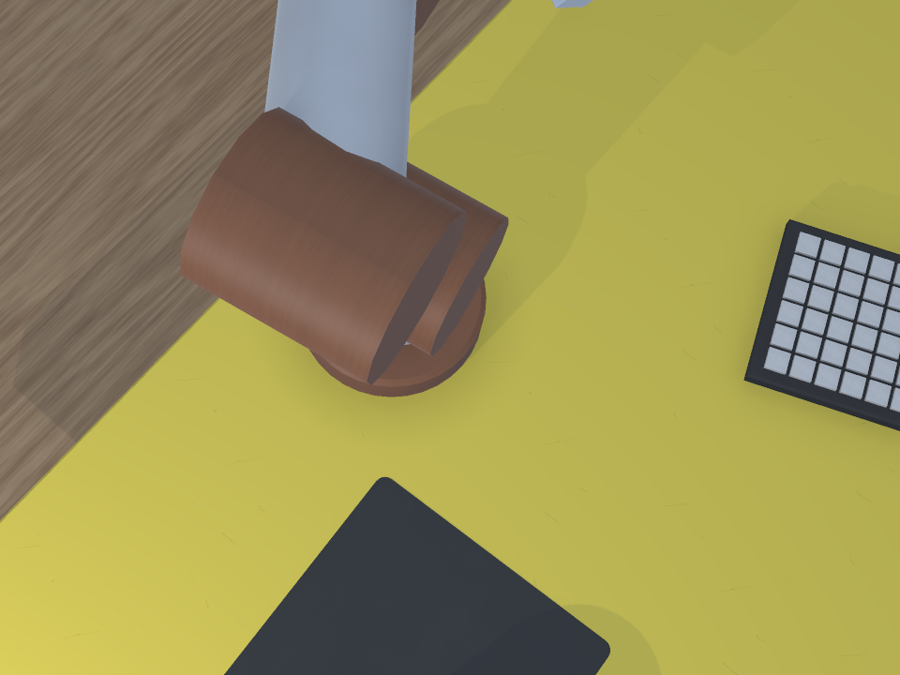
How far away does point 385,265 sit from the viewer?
2.348 ft

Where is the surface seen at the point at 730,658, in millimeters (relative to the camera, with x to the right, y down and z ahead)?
(194, 222, 1029)

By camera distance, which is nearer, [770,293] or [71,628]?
[71,628]

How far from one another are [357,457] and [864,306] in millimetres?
388

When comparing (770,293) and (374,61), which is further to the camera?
(770,293)

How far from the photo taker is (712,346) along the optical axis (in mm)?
1097

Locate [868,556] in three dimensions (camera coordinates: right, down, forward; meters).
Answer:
(0.297, 0.155, 1.056)

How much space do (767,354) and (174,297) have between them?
1002 millimetres

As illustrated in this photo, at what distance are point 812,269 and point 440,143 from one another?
29.4 centimetres

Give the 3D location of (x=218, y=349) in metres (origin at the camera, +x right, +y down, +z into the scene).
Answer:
(-0.166, 0.008, 1.073)

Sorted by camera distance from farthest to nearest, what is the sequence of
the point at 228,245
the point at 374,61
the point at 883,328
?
the point at 883,328, the point at 374,61, the point at 228,245

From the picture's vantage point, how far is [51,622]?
1.007 metres

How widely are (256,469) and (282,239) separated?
1.178 ft

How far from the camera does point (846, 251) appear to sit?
111.1 cm

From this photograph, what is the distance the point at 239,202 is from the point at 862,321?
1.804 ft

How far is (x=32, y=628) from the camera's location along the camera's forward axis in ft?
3.299

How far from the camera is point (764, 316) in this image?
1093mm

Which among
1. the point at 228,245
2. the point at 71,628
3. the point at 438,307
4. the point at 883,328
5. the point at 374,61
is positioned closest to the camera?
the point at 228,245

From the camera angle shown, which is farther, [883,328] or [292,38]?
[883,328]

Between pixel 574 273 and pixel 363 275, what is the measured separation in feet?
1.356

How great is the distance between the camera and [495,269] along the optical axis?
1.104 meters

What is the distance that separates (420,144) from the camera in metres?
1.131

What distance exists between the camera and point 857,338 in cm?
108.7
